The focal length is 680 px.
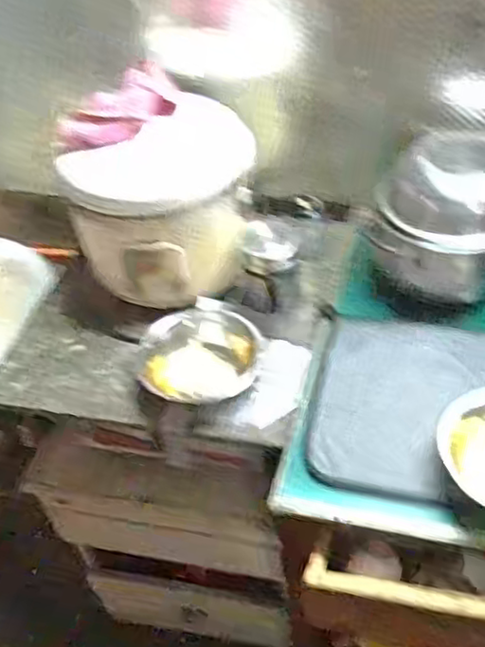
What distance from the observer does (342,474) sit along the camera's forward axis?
2.592ft

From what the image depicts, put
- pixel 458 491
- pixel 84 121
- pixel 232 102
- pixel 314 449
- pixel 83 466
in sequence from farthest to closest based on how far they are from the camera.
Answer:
1. pixel 232 102
2. pixel 83 466
3. pixel 84 121
4. pixel 314 449
5. pixel 458 491

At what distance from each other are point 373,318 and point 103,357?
41.8 cm

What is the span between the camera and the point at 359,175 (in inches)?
52.14

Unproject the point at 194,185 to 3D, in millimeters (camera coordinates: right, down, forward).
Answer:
(-63, -190, 963)

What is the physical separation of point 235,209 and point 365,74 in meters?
0.440

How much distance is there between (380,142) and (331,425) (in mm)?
676

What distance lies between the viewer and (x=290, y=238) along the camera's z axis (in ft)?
3.348

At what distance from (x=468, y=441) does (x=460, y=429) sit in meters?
0.017

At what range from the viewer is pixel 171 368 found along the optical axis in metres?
0.961

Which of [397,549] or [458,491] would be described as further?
[397,549]

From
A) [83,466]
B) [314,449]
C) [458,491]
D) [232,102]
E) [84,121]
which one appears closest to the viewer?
[458,491]

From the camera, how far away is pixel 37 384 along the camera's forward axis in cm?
106.9

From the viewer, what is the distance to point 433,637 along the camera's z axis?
1262 mm

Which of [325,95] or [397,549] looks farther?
[325,95]

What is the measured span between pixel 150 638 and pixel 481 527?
0.810m

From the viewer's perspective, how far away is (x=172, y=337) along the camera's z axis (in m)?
0.975

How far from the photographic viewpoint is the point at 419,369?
0.892 metres

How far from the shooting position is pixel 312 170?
52.33 inches

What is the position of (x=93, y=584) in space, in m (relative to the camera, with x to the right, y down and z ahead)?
(-0.281, 0.500, 1.304)

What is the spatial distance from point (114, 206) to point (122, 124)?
109 mm

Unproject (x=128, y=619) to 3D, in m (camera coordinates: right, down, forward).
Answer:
(-0.215, 0.566, 1.295)

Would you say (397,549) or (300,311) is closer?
(397,549)
